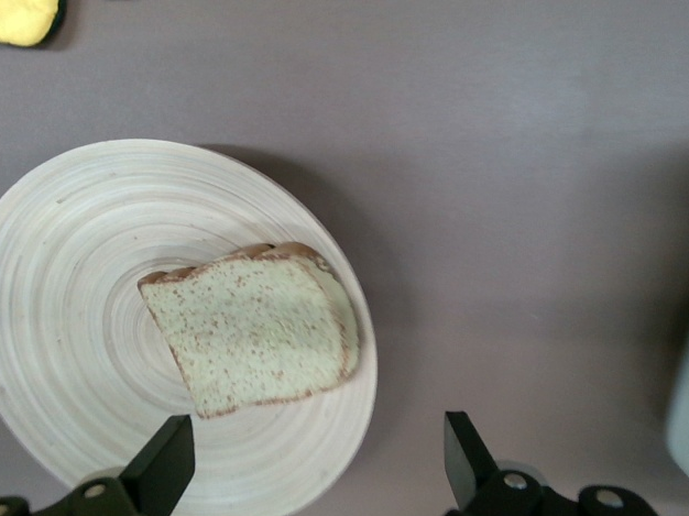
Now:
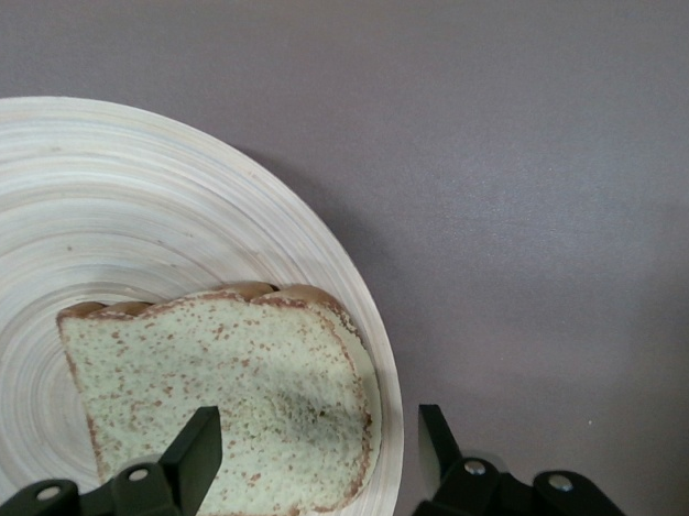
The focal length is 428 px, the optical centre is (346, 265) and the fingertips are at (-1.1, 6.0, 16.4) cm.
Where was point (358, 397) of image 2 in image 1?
[332, 313]
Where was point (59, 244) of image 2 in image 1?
[129, 236]
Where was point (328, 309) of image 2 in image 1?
[305, 257]
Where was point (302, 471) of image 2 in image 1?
[307, 366]
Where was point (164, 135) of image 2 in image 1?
[178, 154]
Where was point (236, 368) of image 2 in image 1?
[254, 304]
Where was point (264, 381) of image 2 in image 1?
[273, 310]
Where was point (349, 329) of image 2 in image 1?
[321, 269]
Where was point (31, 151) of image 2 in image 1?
[98, 178]
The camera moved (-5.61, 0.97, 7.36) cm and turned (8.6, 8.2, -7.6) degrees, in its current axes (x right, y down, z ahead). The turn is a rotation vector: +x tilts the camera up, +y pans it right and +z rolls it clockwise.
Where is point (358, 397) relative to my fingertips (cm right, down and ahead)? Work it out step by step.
Same point in image 1: (332, 313)
Lens distortion: small
With the camera's turn undone = (332, 313) rotated by (-8.6, -8.2, 7.6) degrees = (258, 374)
Disparity in x = 258 − 358 = -100 px
Pixels from centre = 258 − 346 = -88 px
Depth = (focal length × move right − pixels from centre × move ahead) / disparity = (428 × (-5.61) − (-88) × 7.36) / (-100) = (-2401.08 − (-647.68)) / (-100) = -1753.4 / (-100) = 17.5 cm
Right of the camera = (x − centre x) × depth / focal length = (358 − 346) × 17.5 / 428 = 0.5 cm
Down from the camera = (y − centre y) × depth / focal length = (397 − 265) × 17.5 / 428 = 5.4 cm
Offset = (right, down, depth) − fingertips = (0.5, 5.4, 17.5) − (-1.1, 6.0, 16.4) = (1.6, -0.6, 1.1) cm
Is that point where the fingertips would close? maybe
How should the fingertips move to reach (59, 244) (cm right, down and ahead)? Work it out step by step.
Same point in image 1: (129, 236)
Lens distortion: small
With the camera's turn undone = (129, 236) rotated by (-8.6, -8.2, 7.6) degrees = (49, 265)
Disparity in y = 265 − 244 = 21 px
Pixels from centre = 265 − 265 = 0 px
Depth = (focal length × move down − pixels from centre × move ahead) / disparity = (428 × 0.97 − 0 × 7.36) / 21 = (415.16 − 0) / 21 = 415.16 / 21 = 19.8 cm
Right of the camera ≈ -13.5 cm
Down from the camera ≈ -1.0 cm
Offset = (right, down, depth) − fingertips = (-13.5, -1.0, 19.8) − (-1.1, 6.0, 16.4) = (-12.4, -7.0, 3.4) cm
Is that point where the fingertips would close? no
